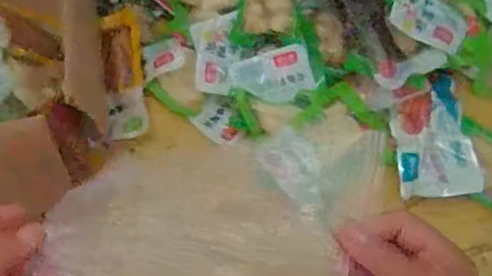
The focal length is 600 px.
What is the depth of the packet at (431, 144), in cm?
60.4
